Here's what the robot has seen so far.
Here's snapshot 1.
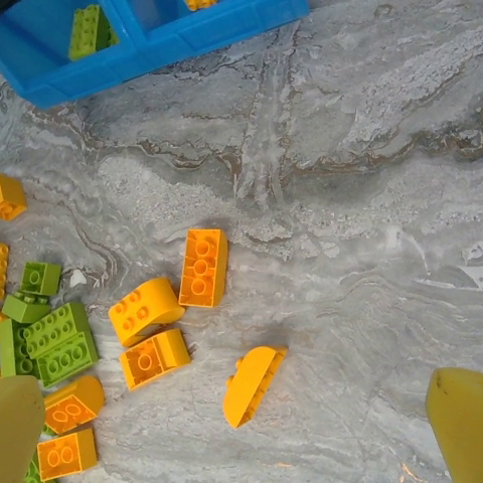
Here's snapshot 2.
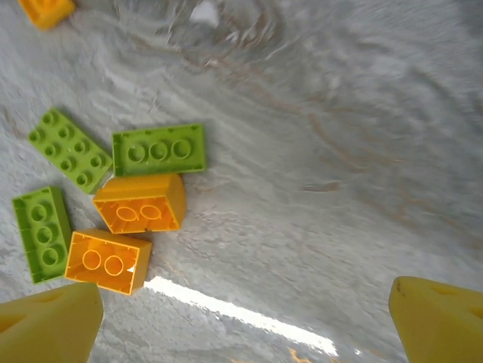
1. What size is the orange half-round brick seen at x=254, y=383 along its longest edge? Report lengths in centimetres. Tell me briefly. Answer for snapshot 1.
6.2 centimetres or so.
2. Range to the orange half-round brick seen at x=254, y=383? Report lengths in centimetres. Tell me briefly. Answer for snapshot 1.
Approximately 27.8 centimetres.
